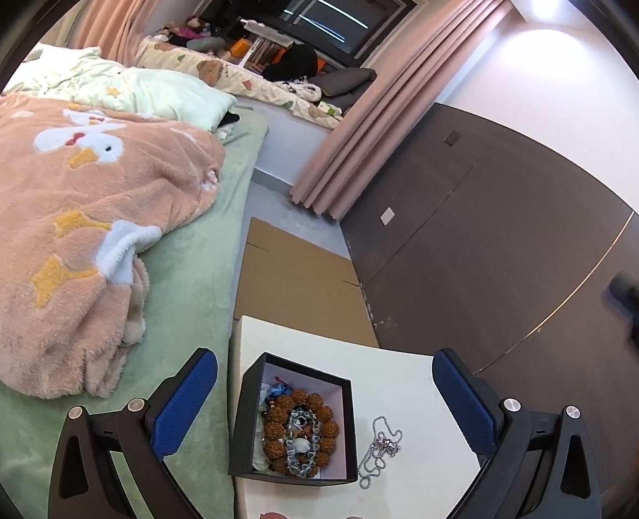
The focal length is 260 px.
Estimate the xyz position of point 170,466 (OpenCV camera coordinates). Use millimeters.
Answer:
(-128, 172, 134)

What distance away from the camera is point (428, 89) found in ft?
4.081

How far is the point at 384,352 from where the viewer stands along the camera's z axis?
420 millimetres

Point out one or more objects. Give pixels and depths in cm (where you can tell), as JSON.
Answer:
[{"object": "silver chain", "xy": [379, 446]}, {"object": "bench", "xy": [404, 384], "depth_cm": 38.4}, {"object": "black box", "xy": [246, 421], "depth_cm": 17.8}, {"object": "beads", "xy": [279, 431], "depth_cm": 19.1}]

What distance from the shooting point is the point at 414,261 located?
3.763 feet

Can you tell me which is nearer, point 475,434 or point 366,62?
point 475,434

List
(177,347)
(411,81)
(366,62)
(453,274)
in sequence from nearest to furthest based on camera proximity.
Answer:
(177,347)
(453,274)
(411,81)
(366,62)

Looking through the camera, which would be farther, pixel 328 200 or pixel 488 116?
pixel 328 200

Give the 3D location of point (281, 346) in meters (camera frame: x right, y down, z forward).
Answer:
(-0.049, 0.111, 0.311)

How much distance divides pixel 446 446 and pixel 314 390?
28.5 cm

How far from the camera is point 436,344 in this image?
876 mm

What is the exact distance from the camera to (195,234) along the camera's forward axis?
36.9 cm

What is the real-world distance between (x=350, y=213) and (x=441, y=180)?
0.789 m

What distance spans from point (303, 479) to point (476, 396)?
6.43 inches

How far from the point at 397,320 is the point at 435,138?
1081 millimetres

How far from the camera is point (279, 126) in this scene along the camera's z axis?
1446 mm

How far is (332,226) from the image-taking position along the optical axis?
183.3 cm

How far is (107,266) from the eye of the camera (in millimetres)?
170
